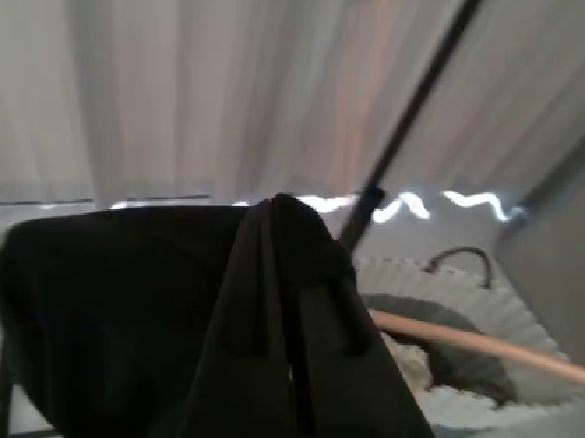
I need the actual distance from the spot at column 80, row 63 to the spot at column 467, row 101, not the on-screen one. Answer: approximately 108 cm
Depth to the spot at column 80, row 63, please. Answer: approximately 101 cm
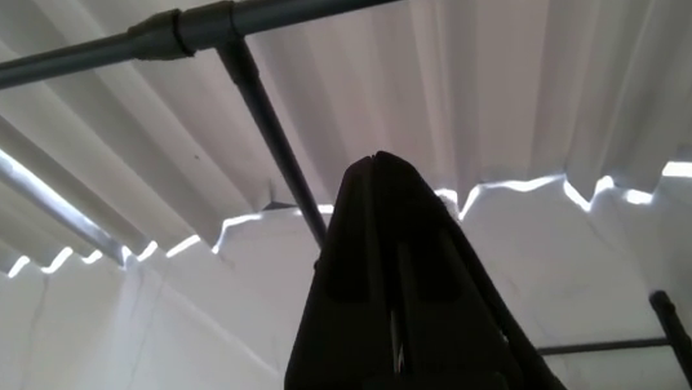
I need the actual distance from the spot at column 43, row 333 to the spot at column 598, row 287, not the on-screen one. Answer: approximately 188 cm
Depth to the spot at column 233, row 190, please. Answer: approximately 150 cm
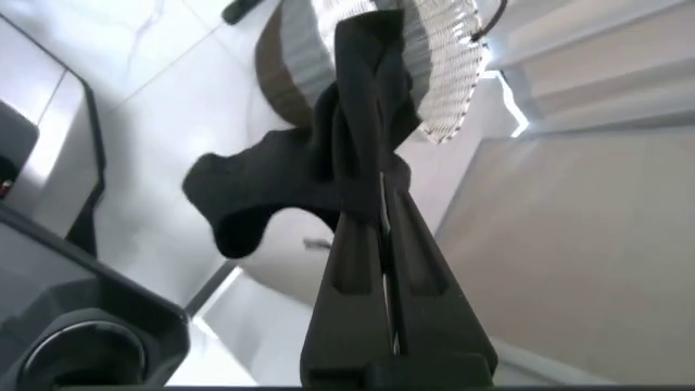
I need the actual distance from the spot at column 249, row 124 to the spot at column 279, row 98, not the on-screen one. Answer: approximately 11 cm
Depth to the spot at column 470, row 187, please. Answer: approximately 137 cm
